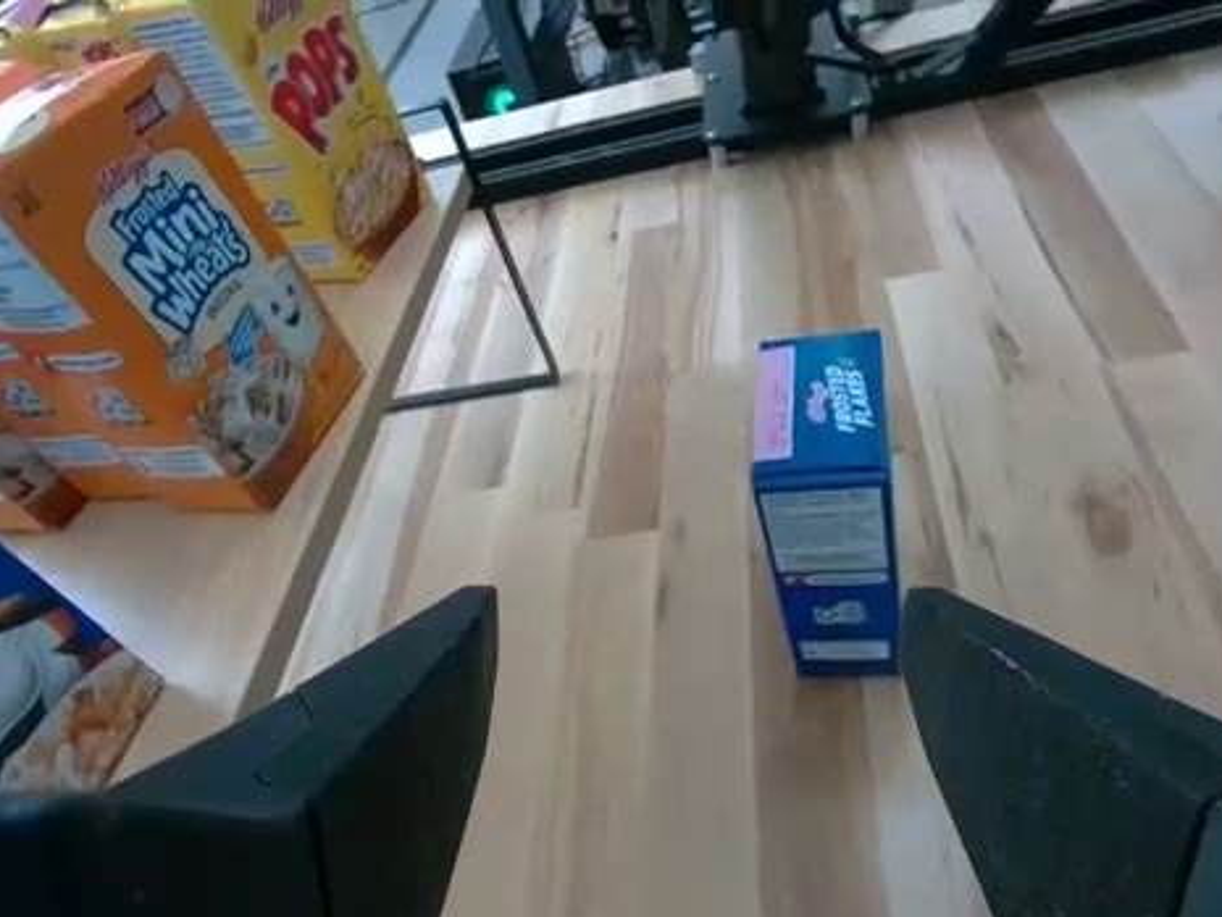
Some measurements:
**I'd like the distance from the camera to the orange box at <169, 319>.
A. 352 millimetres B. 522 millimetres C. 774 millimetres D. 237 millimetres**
D

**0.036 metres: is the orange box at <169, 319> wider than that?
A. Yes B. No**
A

